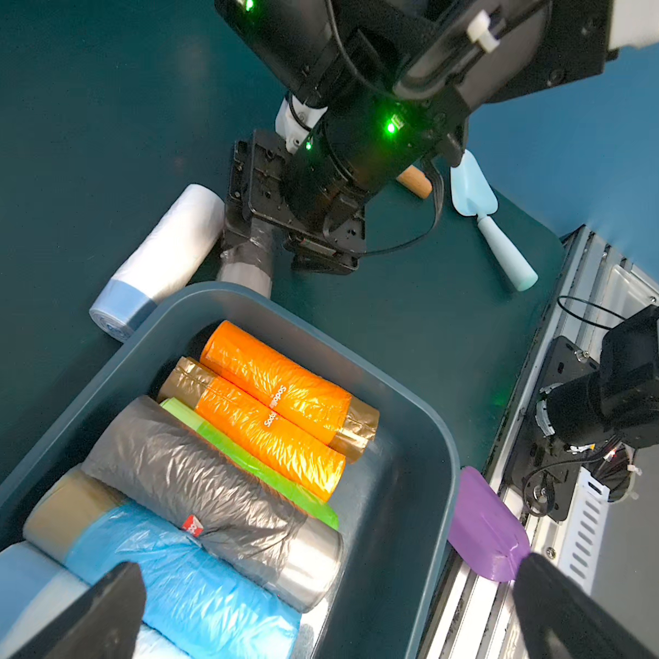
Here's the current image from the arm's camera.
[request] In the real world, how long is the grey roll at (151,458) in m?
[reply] 0.152 meters
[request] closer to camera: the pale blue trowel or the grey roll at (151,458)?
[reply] the grey roll
